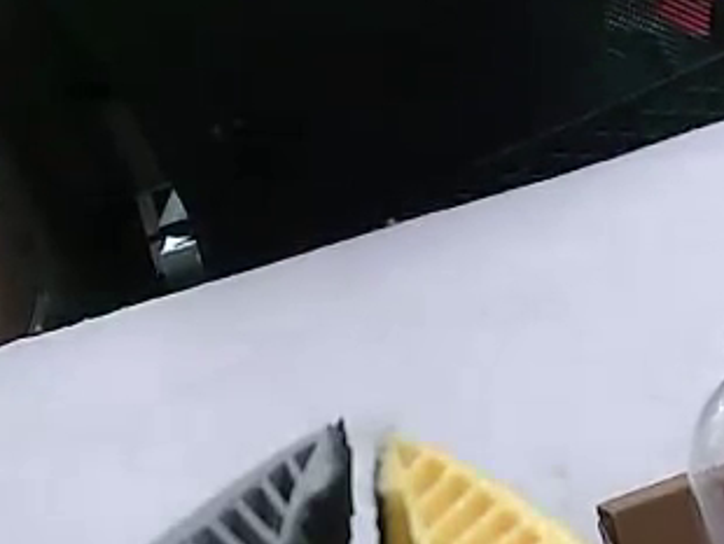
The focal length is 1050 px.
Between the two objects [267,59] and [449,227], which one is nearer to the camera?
[449,227]

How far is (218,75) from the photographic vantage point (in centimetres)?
63.6

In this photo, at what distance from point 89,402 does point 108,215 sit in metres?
1.436

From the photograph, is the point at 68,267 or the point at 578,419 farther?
the point at 68,267

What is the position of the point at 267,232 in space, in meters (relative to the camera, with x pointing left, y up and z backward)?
(0.064, 0.027, -0.721)

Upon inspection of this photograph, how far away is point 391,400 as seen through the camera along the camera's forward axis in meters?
0.374

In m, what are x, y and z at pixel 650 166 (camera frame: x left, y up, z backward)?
(-0.126, 0.046, -0.455)

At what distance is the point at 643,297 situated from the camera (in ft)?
1.257

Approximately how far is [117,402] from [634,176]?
0.237 meters

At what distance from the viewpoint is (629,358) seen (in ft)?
1.171

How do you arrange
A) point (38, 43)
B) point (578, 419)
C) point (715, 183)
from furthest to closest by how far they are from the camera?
1. point (38, 43)
2. point (715, 183)
3. point (578, 419)

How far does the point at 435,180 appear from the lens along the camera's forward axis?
705 millimetres

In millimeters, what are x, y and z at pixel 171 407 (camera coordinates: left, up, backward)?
(73, -52, -411)

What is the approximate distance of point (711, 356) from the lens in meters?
0.347

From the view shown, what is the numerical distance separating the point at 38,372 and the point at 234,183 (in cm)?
26.0

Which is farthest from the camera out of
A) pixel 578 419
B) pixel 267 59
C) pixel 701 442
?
pixel 267 59

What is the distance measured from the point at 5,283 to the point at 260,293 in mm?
1115

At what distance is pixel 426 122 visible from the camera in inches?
26.55

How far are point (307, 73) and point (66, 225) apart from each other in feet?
3.935

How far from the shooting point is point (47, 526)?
0.373m

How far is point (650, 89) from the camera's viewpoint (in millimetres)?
677

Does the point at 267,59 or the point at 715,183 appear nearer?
the point at 715,183

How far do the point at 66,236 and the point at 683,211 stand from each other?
1.451m
